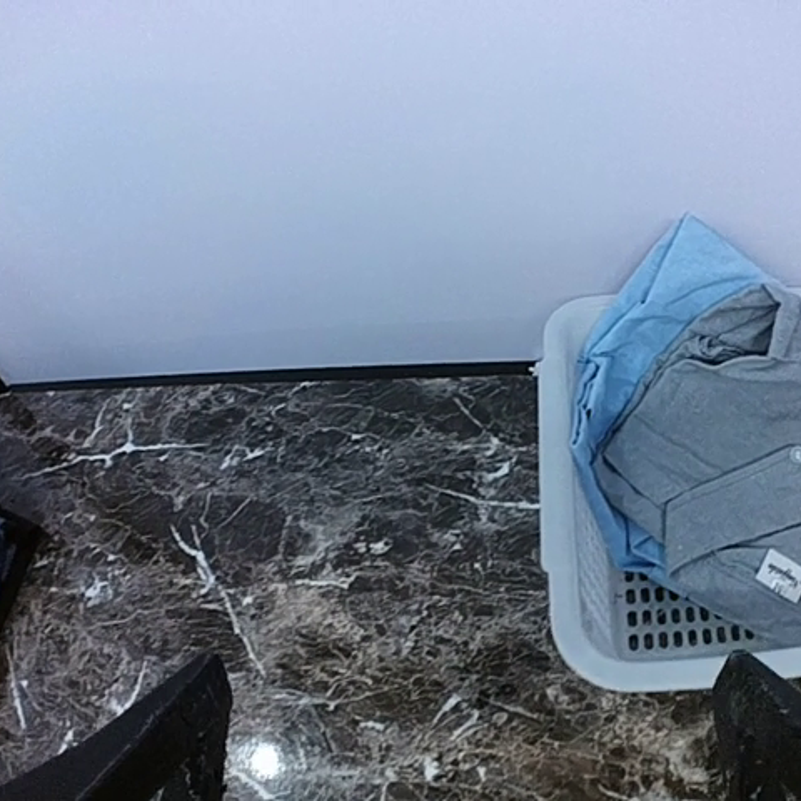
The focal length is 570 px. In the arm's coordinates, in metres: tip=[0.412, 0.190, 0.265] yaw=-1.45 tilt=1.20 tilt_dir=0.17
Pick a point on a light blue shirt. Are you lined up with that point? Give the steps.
Light blue shirt: at (691, 271)
Going straight down, the gripper lands at: (529, 791)
Offset right in the picture ≈ 0.128 m
Offset up in the picture ≈ 0.272 m
Picture right, in the arm's axes = (cos(yaw), sin(yaw)) = (cos(-1.45), sin(-1.45)) = (0.121, -0.993)
Picture up, in the arm's axes = (-sin(yaw), cos(yaw)) = (0.993, 0.121)
Move = offset right · picture right + offset up · picture up = 0.128 · (0.121, -0.993) + 0.272 · (0.993, 0.121) = (0.286, -0.094) m
Target = tip + move = (0.412, 0.190) + (0.286, -0.094) = (0.698, 0.096) m
Length of the move = √(0.286² + (-0.094)²) = 0.301 m
Lined up (within 0.02 m)? 0.301 ≥ 0.02, so no
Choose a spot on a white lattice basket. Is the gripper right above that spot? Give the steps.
White lattice basket: at (628, 634)
Going straight down, the gripper lands at: (529, 791)
Offset right in the picture ≈ 0.066 m
Offset up in the picture ≈ 0.094 m
Picture right, in the arm's axes = (cos(yaw), sin(yaw)) = (cos(-1.45), sin(-1.45)) = (0.121, -0.993)
Picture up, in the arm's axes = (-sin(yaw), cos(yaw)) = (0.993, 0.121)
Move = offset right · picture right + offset up · picture up = 0.066 · (0.121, -0.993) + 0.094 · (0.993, 0.121) = (0.101, -0.054) m
Target = tip + move = (0.412, 0.190) + (0.101, -0.054) = (0.513, 0.136) m
Length of the move = √(0.101² + (-0.054)²) = 0.115 m
Lined up (within 0.02 m)? 0.115 ≥ 0.02, so no
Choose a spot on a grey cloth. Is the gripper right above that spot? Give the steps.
Grey cloth: at (783, 468)
Going straight down, the gripper lands at: (529, 791)
Offset right in the picture ≈ 0.180 m
Offset up in the picture ≈ 0.175 m
Picture right, in the arm's axes = (cos(yaw), sin(yaw)) = (cos(-1.45), sin(-1.45)) = (0.121, -0.993)
Picture up, in the arm's axes = (-sin(yaw), cos(yaw)) = (0.993, 0.121)
Move = offset right · picture right + offset up · picture up = 0.180 · (0.121, -0.993) + 0.175 · (0.993, 0.121) = (0.196, -0.158) m
Target = tip + move = (0.412, 0.190) + (0.196, -0.158) = (0.608, 0.032) m
Length of the move = √(0.196² + (-0.158)²) = 0.252 m
Lined up (within 0.02 m)? 0.252 ≥ 0.02, so no
